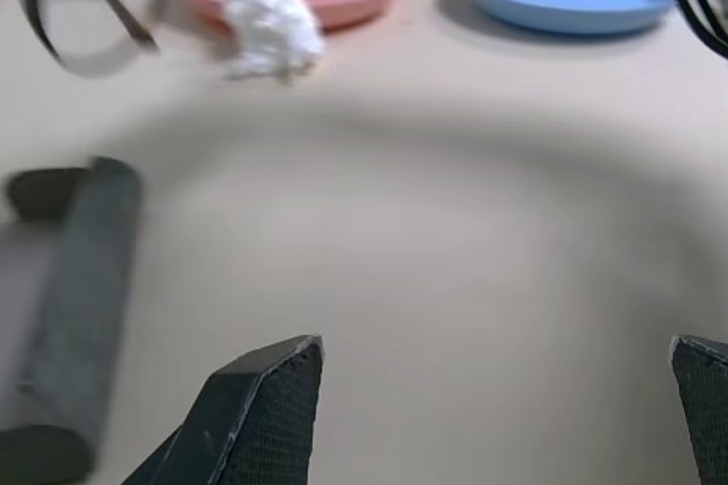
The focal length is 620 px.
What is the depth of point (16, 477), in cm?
18.0
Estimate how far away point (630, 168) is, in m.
0.333
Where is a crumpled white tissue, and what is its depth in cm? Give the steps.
Location: (267, 24)
Edges: (232, 30), (320, 25)
Apparent size = √((320 − 232)² + (30 − 25)²) = 88 px
Real size ≈ 6.1 cm
Depth = focal length × real size ÷ apparent size = 620 × 6.1 ÷ 88 = 43.0 cm
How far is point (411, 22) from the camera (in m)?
0.494
